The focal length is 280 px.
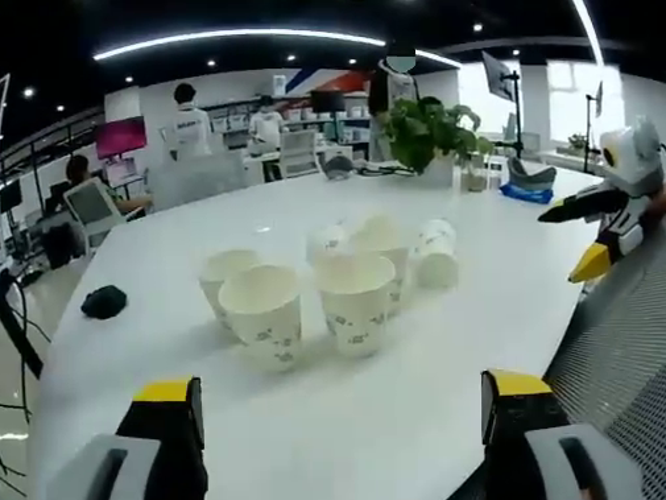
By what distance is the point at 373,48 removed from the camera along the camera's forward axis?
14.833 feet

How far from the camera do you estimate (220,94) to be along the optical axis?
416.9 centimetres

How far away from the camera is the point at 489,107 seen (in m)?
4.23

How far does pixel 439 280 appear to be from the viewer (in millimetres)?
346

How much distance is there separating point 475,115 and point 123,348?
1.03m

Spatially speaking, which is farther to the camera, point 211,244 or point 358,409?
point 211,244

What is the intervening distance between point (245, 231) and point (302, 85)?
5657mm

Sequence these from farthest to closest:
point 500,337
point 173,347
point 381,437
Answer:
point 173,347 → point 500,337 → point 381,437

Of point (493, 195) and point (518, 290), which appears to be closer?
point (518, 290)

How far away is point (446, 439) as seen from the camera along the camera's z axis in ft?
0.53

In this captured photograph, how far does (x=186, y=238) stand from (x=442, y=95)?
20.215 ft

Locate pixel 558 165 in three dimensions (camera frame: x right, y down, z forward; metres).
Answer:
(2.706, -1.014, 2.431)

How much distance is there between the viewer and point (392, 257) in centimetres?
27.5

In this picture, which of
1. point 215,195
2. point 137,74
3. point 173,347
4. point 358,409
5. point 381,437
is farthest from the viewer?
point 137,74

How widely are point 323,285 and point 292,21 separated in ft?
14.32

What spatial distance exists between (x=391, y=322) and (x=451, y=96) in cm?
616.8

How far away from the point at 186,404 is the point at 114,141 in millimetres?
3005

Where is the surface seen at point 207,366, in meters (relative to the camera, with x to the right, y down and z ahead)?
(-0.132, 0.122, 0.255)

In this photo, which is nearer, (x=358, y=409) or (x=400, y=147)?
(x=358, y=409)

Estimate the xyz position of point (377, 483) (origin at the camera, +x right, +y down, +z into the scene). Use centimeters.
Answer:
(2.9, 15.9, 13.9)

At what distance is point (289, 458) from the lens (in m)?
0.16

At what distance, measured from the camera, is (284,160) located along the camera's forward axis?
2.92 metres

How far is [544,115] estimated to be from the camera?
349.3cm
